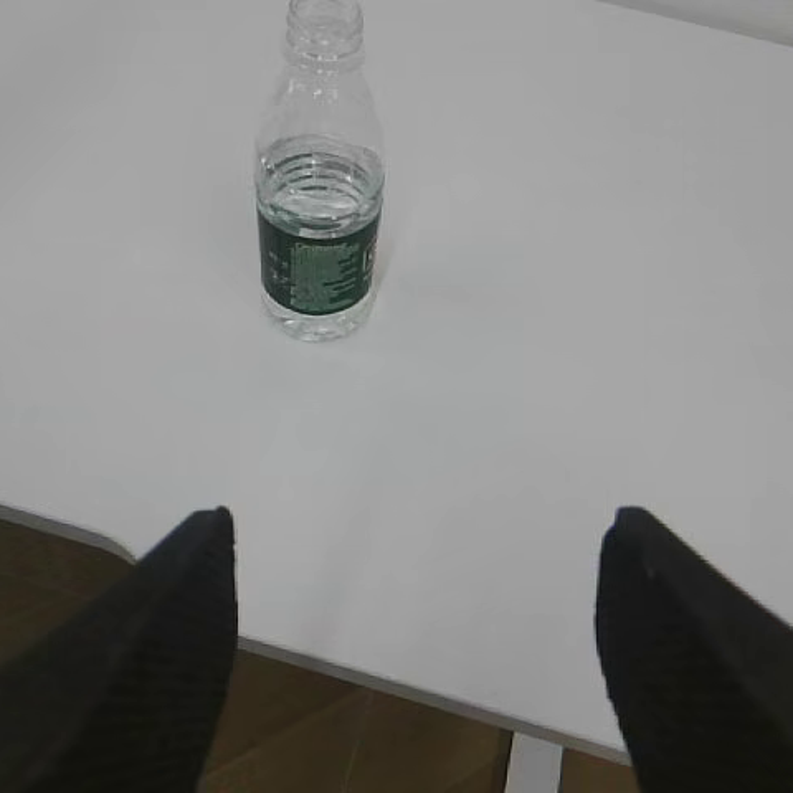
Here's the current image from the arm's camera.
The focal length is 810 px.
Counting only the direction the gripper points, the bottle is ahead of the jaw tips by 10 in.
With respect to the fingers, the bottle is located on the left.
